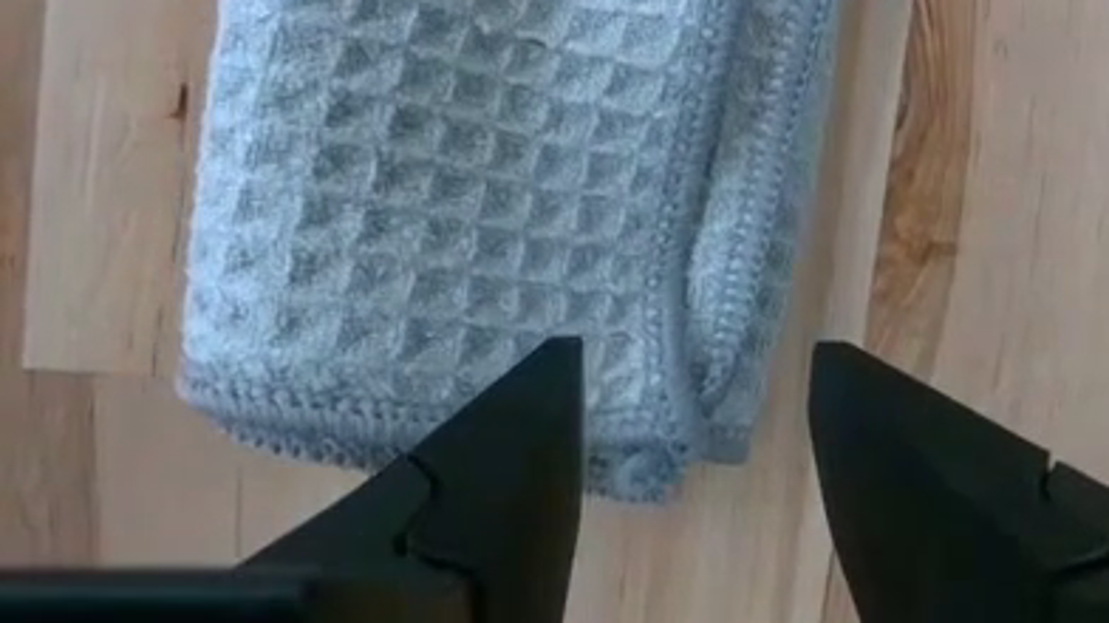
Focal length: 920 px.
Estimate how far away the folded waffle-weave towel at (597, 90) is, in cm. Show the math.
Actual span ≈ 8.7 cm
Opposite edges: (217, 43), (823, 118)
Apparent span = √((823 - 217)² + (118 - 43)²) = 611 px
Depth = focal length × actual span / apparent span = 920 × 8.7 / 611 = 13.1 cm
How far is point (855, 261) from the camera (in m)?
0.159
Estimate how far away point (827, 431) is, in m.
0.097
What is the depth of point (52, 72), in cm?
12.8
